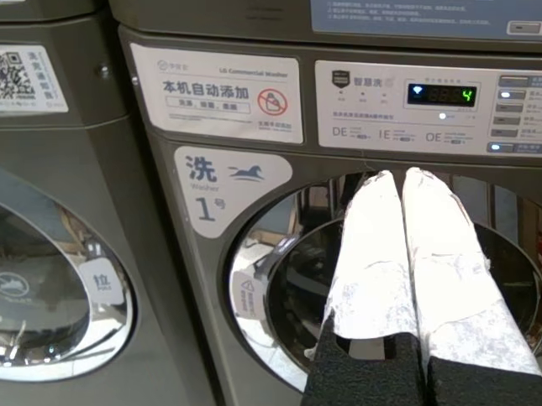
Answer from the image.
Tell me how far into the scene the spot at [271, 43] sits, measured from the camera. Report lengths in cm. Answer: Estimated at 56 centimeters.
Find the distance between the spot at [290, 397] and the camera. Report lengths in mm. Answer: 997 millimeters.
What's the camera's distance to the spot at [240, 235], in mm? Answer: Approximately 758 millimeters.
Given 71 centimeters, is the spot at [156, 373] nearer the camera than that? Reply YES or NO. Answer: NO.
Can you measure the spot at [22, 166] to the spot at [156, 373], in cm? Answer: roughly 48 centimeters
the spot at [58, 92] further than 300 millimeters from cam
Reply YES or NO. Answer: YES.
